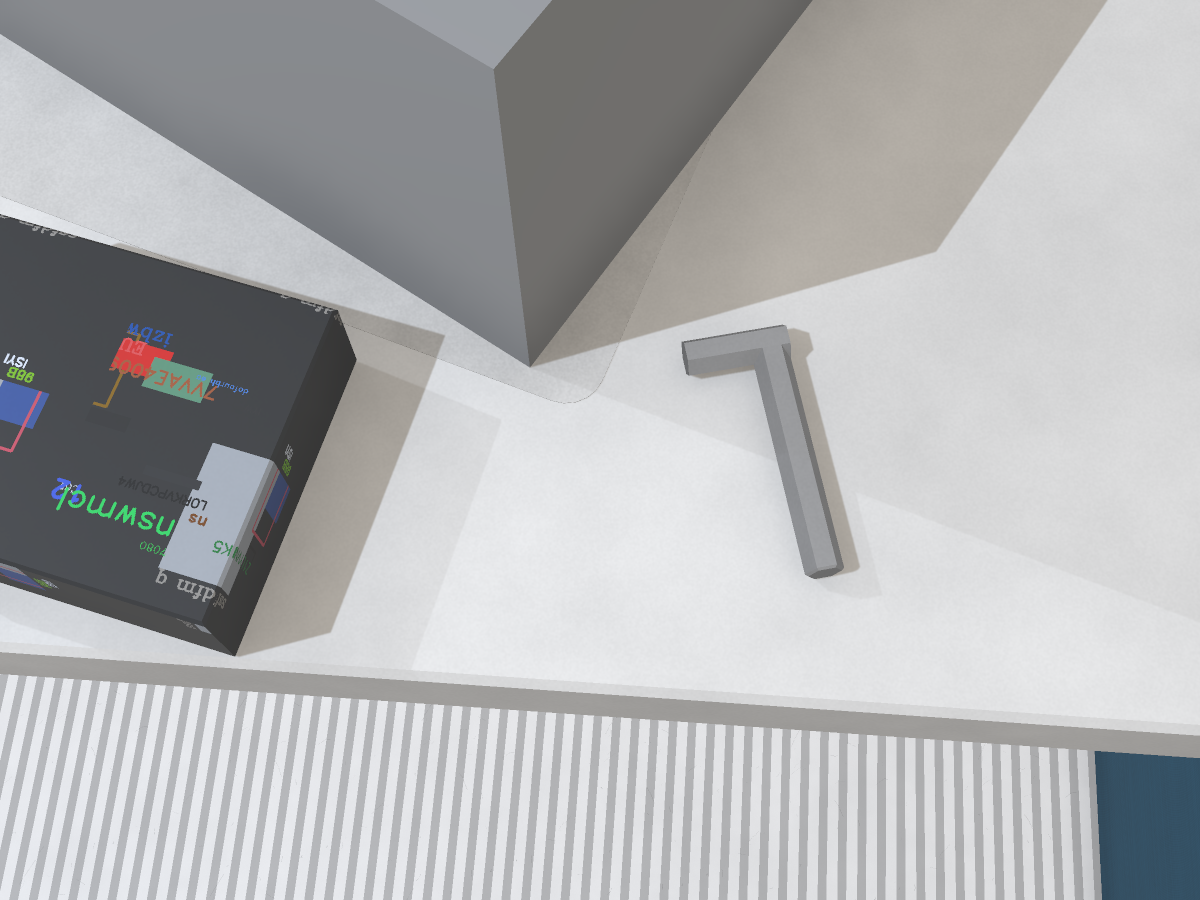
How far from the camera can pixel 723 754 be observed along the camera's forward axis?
1260 mm

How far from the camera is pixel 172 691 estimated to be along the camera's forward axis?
128.2cm

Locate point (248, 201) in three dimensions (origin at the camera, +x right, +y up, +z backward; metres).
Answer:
(-0.090, 0.063, -0.374)

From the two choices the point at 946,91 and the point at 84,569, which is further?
the point at 946,91

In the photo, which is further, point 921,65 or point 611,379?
point 921,65

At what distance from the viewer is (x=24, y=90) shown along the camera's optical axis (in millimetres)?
387

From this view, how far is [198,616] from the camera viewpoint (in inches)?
12.03

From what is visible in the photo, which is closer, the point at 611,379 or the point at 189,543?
the point at 189,543

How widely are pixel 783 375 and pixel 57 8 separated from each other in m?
0.19

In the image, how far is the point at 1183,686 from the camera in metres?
0.33

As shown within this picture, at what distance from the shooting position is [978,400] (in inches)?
13.90

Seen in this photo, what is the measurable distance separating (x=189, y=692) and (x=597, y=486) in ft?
3.36

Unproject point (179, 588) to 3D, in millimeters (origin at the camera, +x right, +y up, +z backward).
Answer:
(-88, -29, -308)

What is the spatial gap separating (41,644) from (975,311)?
0.23 meters

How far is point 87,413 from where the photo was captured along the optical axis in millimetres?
322

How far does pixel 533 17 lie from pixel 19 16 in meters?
0.19

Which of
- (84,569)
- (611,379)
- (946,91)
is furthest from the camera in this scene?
(946,91)

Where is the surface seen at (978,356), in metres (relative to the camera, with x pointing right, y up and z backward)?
(0.092, 0.023, -0.357)

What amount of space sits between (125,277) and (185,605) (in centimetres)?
8.0

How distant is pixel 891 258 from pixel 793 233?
0.99 inches

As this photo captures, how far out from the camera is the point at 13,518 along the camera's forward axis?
12.34 inches

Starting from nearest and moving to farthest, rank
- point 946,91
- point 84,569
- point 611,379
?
point 84,569 → point 611,379 → point 946,91

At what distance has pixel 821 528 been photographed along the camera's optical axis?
0.33 m
